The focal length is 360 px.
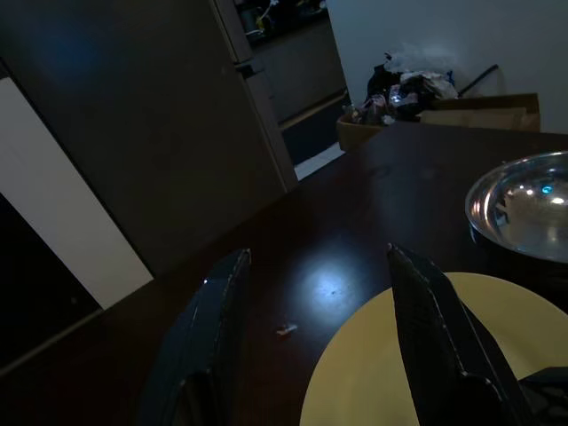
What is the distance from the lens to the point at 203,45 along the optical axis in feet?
2.90

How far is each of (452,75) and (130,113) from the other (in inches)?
52.70

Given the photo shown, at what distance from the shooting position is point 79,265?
87.8 cm

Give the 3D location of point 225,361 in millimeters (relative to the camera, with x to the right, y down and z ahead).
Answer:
(-12, 30, 72)

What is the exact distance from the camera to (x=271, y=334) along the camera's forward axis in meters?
0.37

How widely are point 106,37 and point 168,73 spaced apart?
15.2cm

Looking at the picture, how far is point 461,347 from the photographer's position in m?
0.07

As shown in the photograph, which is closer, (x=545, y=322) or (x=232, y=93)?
(x=545, y=322)

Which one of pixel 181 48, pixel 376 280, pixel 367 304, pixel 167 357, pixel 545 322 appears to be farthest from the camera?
pixel 181 48

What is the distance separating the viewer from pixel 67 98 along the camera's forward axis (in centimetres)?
83.1

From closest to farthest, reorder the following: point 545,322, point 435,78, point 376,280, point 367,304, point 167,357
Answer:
point 167,357 < point 545,322 < point 367,304 < point 376,280 < point 435,78

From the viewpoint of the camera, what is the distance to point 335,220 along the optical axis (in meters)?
0.50

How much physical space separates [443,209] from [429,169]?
4.18 inches

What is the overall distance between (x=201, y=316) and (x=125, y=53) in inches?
36.96

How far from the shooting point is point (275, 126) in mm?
1005

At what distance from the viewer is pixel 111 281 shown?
0.92 metres

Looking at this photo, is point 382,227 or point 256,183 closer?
point 382,227

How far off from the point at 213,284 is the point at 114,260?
0.93 meters

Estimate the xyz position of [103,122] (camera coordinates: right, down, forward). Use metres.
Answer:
(-0.438, -0.212, 0.857)

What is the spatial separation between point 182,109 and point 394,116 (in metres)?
0.97

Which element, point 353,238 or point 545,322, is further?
point 353,238

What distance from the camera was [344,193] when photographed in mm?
554

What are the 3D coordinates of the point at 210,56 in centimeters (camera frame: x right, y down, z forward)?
(-18.9, -38.6, 89.4)
